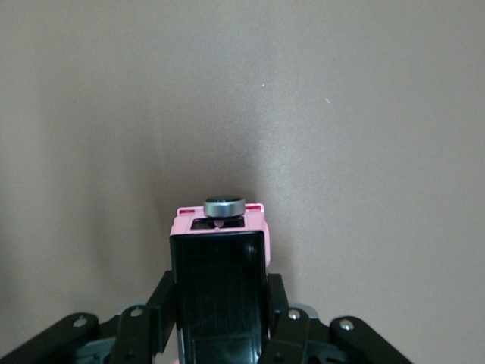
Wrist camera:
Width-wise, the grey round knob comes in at 0.4 inches.
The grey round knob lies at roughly 5.6 inches from the camera.
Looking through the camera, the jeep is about 5.2 inches away.
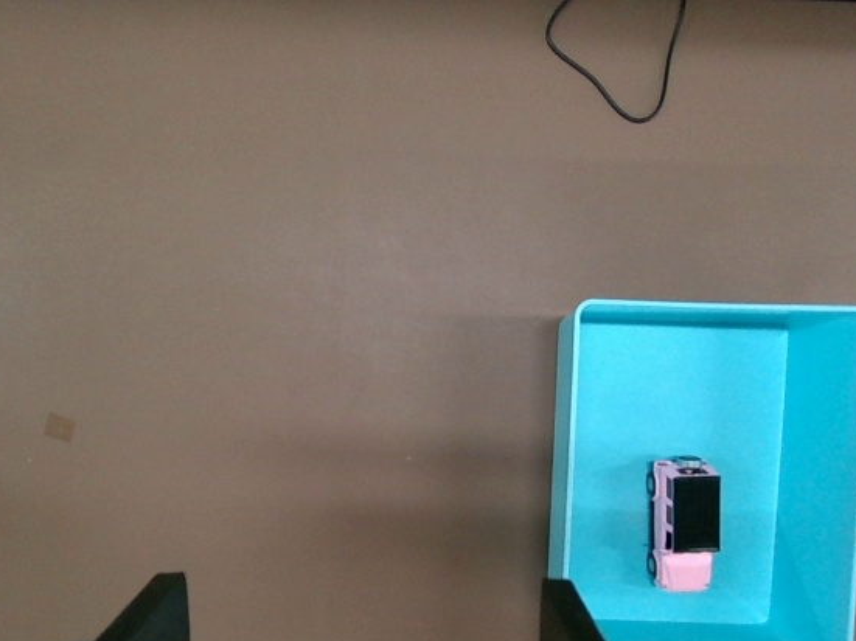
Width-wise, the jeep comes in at 2.4 inches.
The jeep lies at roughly 21.1 inches from the camera.
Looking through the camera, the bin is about 18.6 inches away.
